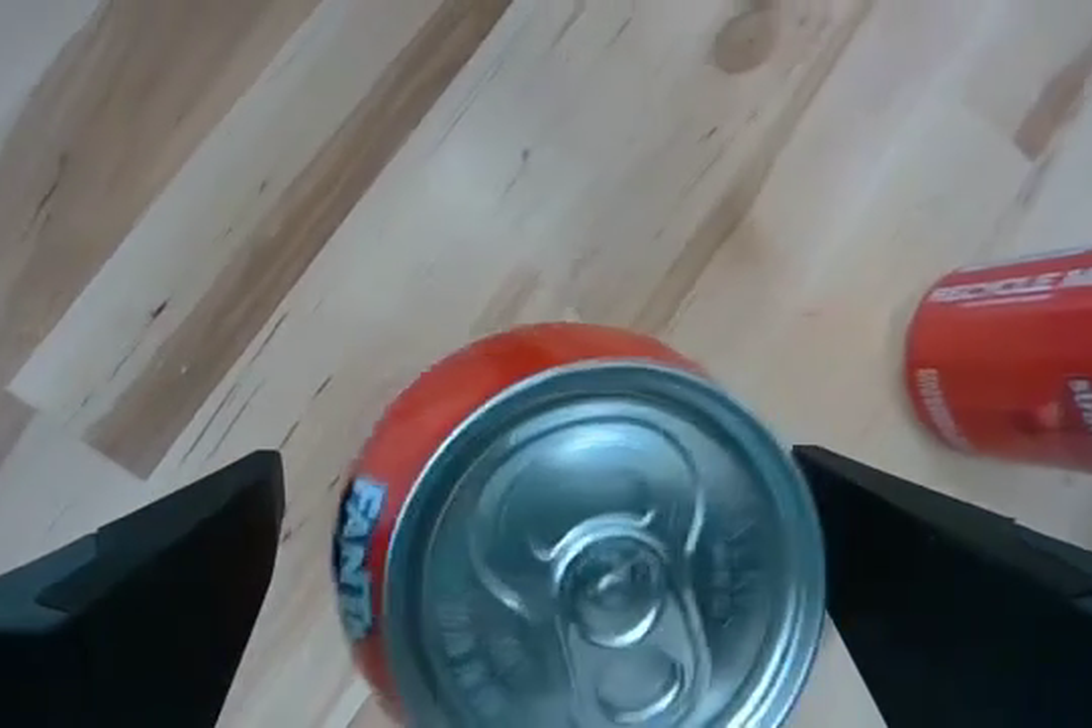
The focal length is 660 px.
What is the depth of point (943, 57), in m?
0.22
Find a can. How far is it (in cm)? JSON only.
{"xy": [1010, 336], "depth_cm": 17.9}
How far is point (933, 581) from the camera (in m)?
0.08
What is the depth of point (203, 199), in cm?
18.5
